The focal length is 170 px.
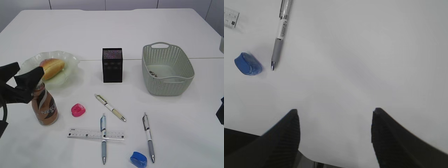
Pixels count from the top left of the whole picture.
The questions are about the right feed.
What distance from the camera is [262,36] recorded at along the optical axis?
30.0 cm

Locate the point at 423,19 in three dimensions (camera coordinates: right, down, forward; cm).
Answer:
(14.7, -9.7, 29.4)

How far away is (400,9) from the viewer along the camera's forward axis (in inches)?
11.53

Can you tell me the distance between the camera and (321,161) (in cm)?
32.1

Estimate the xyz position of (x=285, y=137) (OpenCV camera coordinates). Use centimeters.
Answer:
(-2.6, 3.1, 8.8)

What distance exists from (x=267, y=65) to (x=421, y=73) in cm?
27.1

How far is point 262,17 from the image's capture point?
0.975 feet

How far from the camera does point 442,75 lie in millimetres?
303

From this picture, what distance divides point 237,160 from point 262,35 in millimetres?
274

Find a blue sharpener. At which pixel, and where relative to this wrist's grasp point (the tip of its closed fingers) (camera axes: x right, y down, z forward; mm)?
(247,64), offset (-138, -46, 149)

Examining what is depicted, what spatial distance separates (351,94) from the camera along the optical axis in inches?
12.14

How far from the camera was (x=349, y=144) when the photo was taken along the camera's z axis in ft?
1.042

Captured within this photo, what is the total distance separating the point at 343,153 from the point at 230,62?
0.261 meters

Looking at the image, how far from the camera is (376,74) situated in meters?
0.304
